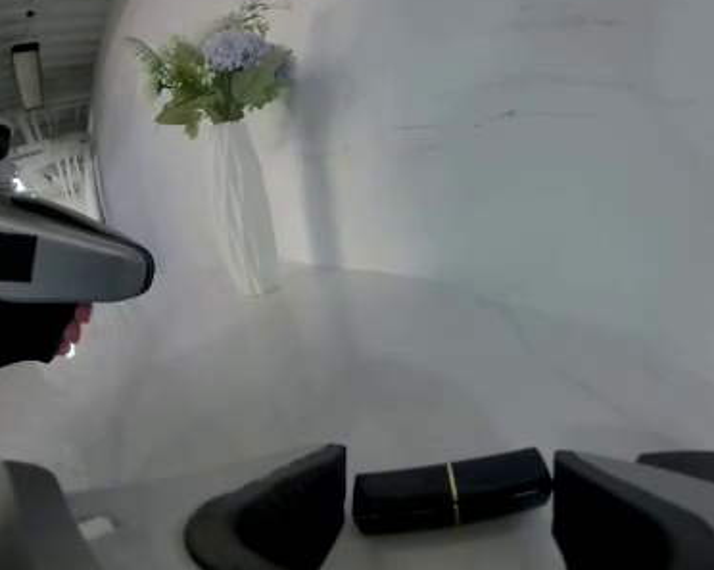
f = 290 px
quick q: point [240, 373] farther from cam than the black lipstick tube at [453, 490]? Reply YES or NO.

YES

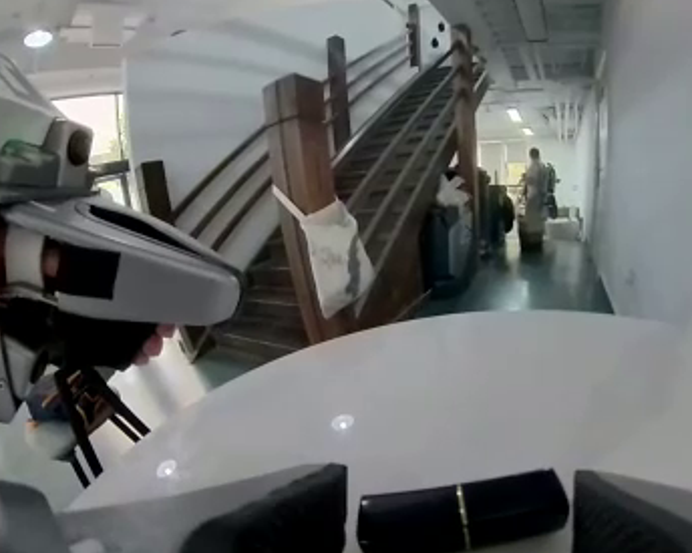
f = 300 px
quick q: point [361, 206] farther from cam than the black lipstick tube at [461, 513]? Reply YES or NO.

YES

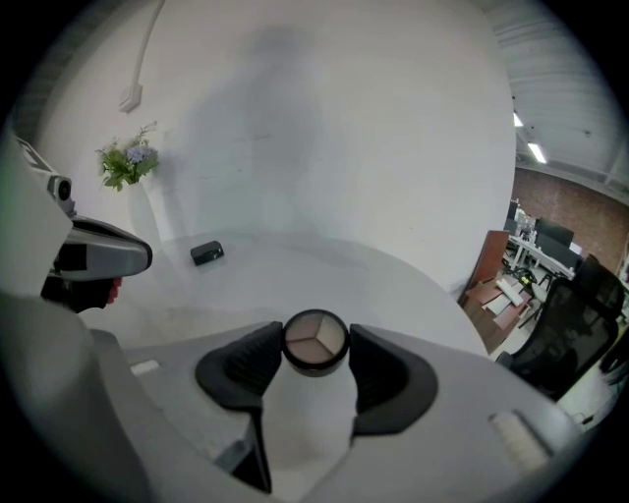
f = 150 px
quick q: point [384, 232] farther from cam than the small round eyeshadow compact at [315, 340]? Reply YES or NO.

YES

